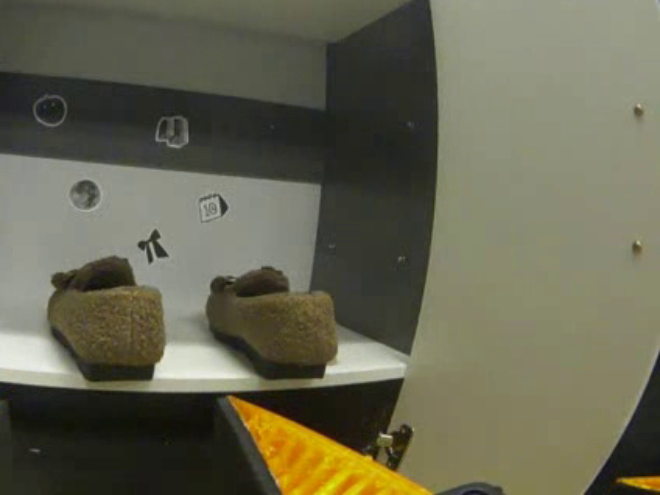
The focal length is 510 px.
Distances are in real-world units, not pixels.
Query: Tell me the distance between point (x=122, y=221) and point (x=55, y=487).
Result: 392 mm.
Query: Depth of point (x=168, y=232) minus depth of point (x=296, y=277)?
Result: -116 mm.
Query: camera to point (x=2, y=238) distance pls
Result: 529 mm.
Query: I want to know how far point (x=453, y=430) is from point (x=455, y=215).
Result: 214 mm.
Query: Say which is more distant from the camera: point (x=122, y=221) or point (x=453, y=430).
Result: Point (x=122, y=221).
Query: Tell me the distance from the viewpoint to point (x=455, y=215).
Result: 453 mm.
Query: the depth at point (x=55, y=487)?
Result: 397 mm.
